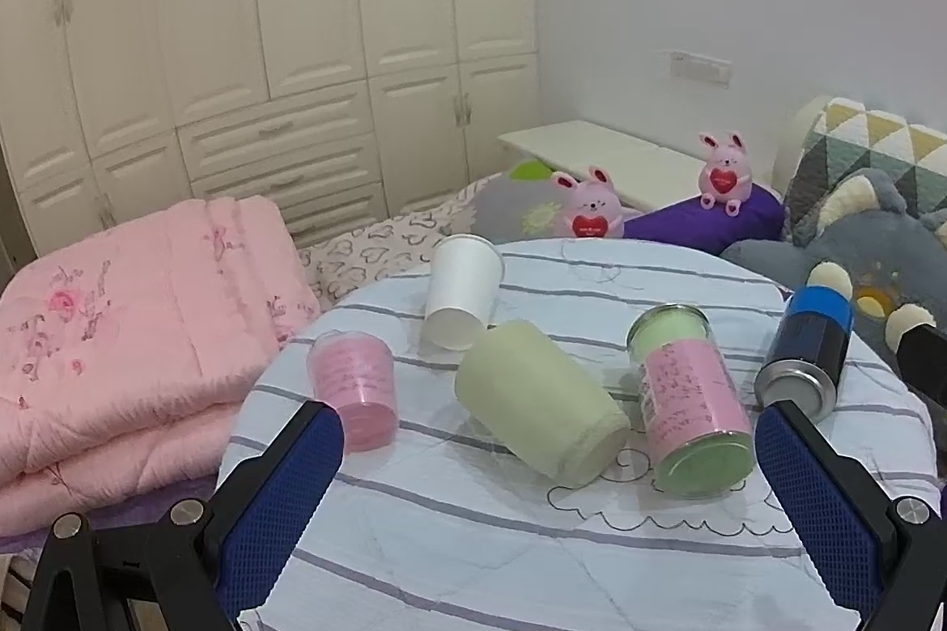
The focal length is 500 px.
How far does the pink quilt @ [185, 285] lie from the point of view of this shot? approximately 85.2cm
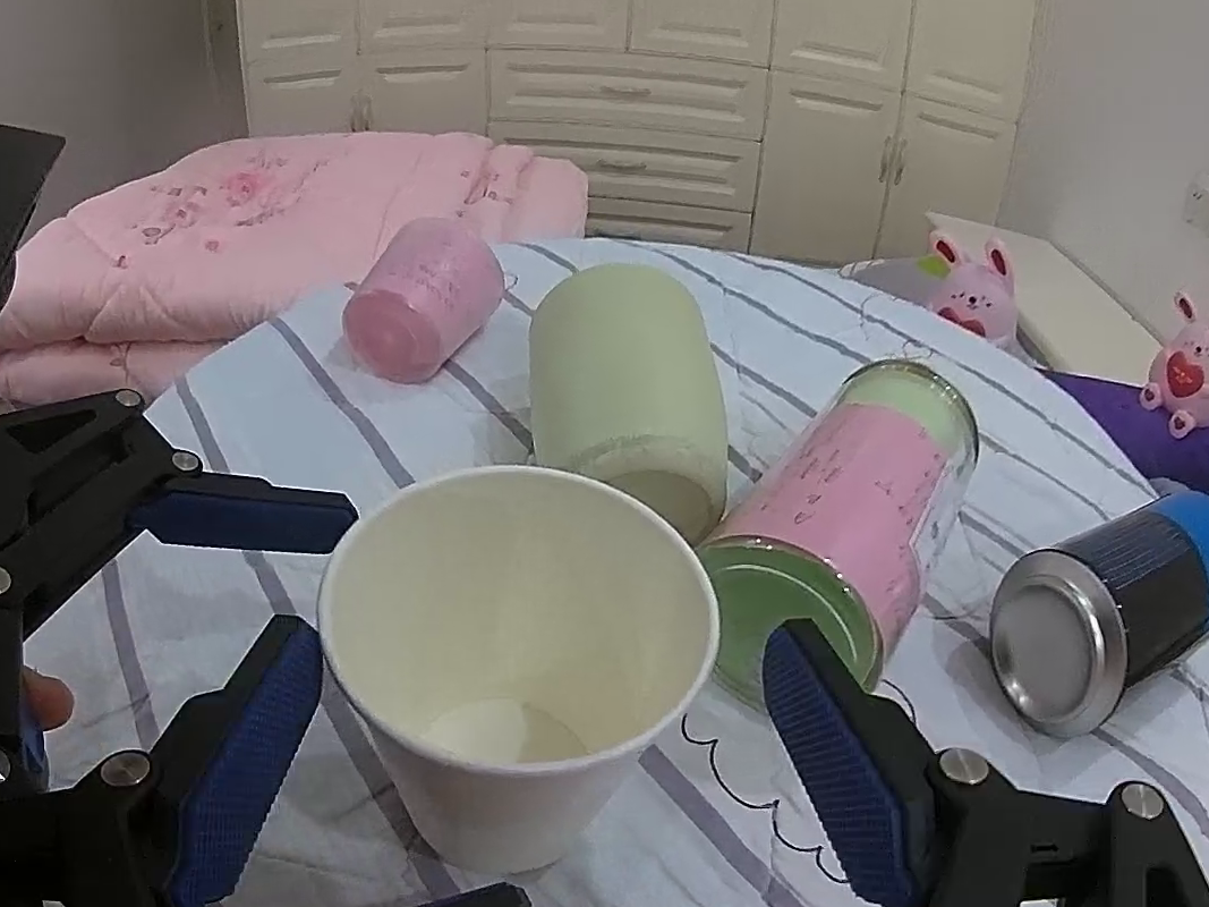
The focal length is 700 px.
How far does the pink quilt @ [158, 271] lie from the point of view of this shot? approximately 83.0cm
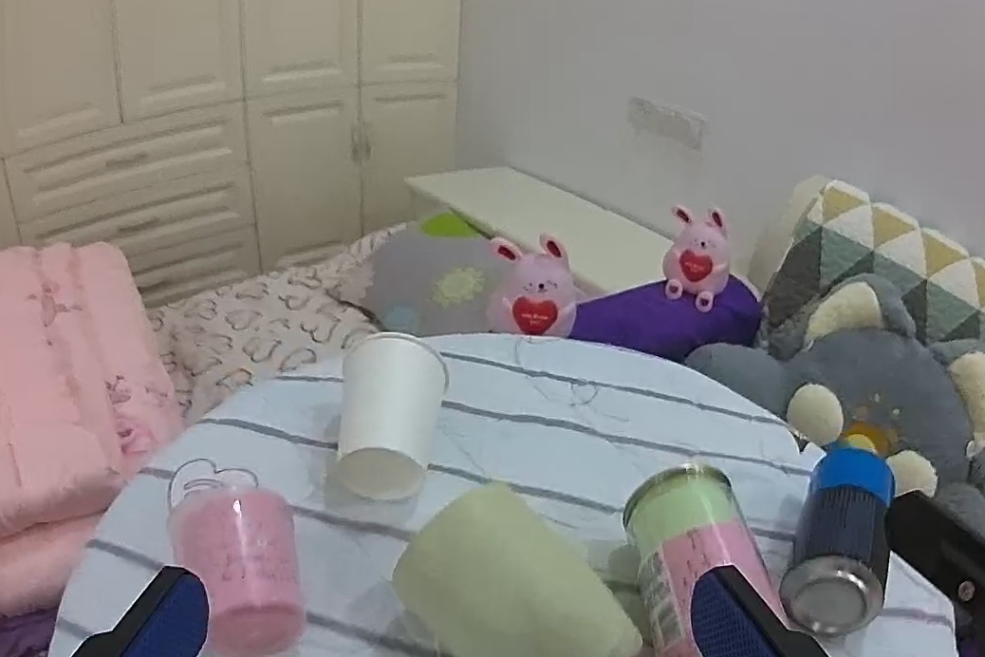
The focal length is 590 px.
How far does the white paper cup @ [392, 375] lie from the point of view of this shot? approximately 35.9cm
